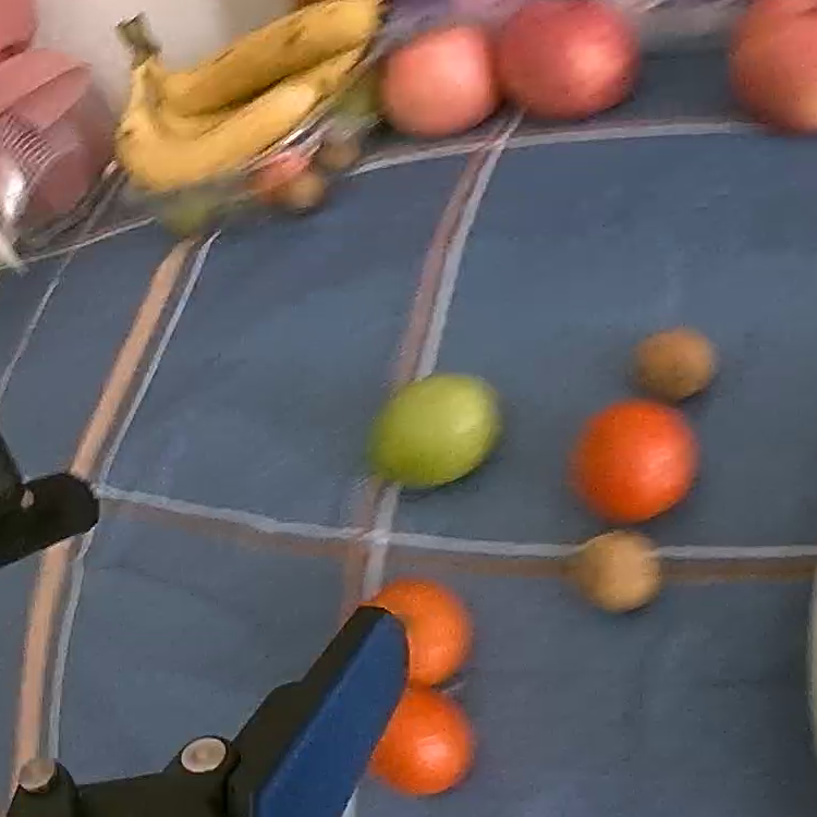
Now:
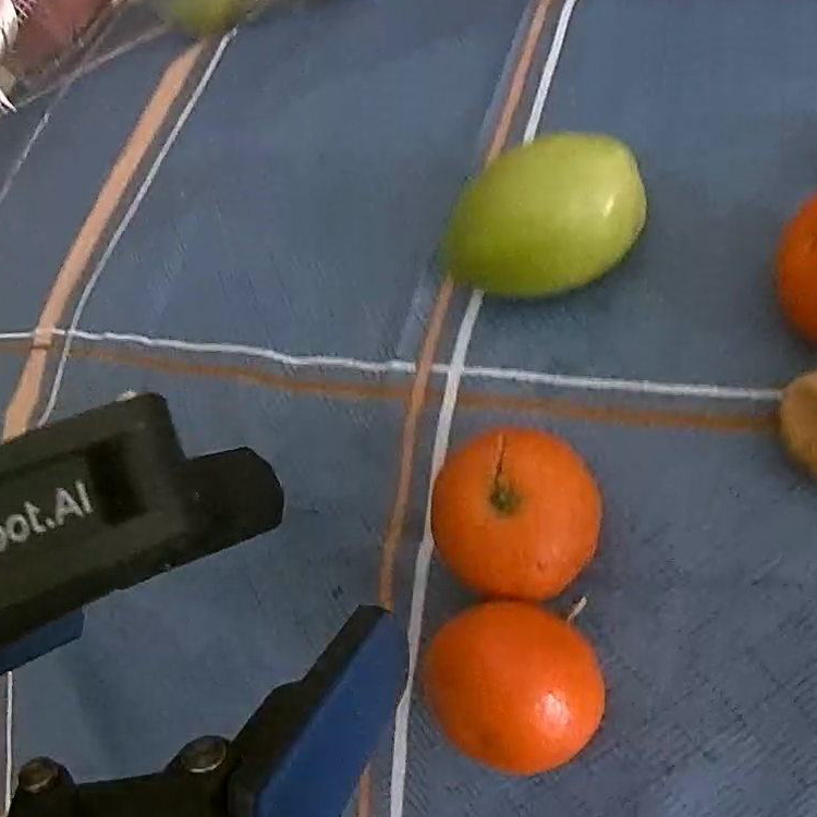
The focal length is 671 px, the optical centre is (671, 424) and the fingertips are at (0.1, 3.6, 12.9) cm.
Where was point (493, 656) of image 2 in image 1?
[399, 715]
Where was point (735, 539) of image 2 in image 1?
[557, 647]
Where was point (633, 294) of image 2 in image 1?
[494, 481]
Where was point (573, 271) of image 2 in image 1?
[452, 470]
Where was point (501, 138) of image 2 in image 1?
[411, 361]
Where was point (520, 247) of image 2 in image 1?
[417, 455]
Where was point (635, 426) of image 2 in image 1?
[493, 572]
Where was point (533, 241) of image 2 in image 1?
[425, 450]
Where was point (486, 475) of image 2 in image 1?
[398, 604]
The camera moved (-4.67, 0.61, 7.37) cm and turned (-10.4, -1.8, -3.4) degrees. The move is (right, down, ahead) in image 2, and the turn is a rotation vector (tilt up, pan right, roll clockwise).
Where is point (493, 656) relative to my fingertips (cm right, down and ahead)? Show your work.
Same point in image 1: (399, 715)
Lens distortion: too large to triangulate
Depth ≈ 11.2 cm
Right of the camera ≈ -3.2 cm
Down from the camera ≈ 4.1 cm
Offset = (right, down, depth) - fingertips = (-3.2, 4.1, 11.2) - (0.1, 3.6, 12.9) = (-3.3, 0.5, -1.7) cm
Between the fingers? maybe
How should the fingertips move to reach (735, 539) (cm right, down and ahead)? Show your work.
Same point in image 1: (557, 647)
Lens distortion: small
Without the rotation = (557, 647) rotated by (10.4, 1.8, 3.4) degrees = (574, 511)
Disparity in x = 574 - 735 = -161 px
Pixels from centre = 574 - 671 = -97 px
Depth = (focal length · move right - pixels from centre · move ahead) / disparity = (671 · (-4.67) - (-97) · 7.37) / (-161) = (-3133.57 - (-714.89)) / (-161) = -2418.68 / (-161) = 15.0 cm
Right of the camera = (x - centre x) · depth / focal length = (735 - 671) · 15.0 / 671 = 1.4 cm
Down from the camera = (y - centre y) · depth / focal length = (539 - 424) · 15.0 / 671 = 2.6 cm
Offset = (right, down, depth) - fingertips = (1.4, 2.6, 15.0) - (0.1, 3.6, 12.9) = (1.3, -1.0, 2.1) cm
Between the fingers? no
